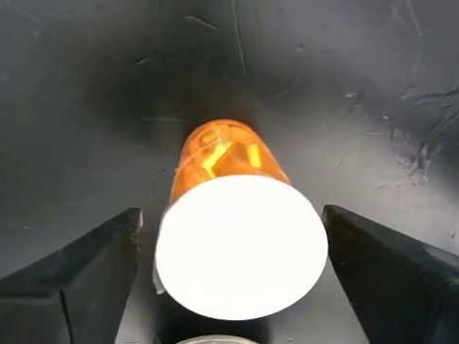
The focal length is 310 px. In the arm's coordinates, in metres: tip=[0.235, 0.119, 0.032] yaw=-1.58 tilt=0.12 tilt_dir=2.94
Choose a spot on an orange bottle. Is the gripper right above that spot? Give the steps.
Orange bottle: at (230, 220)
Where the gripper would land: (238, 223)
Offset right in the image ≈ -0.004 m
Offset up in the image ≈ 0.016 m
Image right, in the arm's axes = (cos(yaw), sin(yaw)) = (cos(-1.58), sin(-1.58)) = (-0.009, -1.000)
Image up, in the arm's axes = (-sin(yaw), cos(yaw)) = (1.000, -0.009)
Move = offset right * image right + offset up * image up = -0.004 * (-0.009, -1.000) + 0.016 * (1.000, -0.009) = (0.016, 0.004) m
Target = tip + move = (0.235, 0.119) + (0.016, 0.004) = (0.251, 0.123) m
Length of the move = sqrt(0.016^2 + 0.004^2) = 0.016 m
Lined up (within 0.02 m)? 0.016 < 0.02, so yes
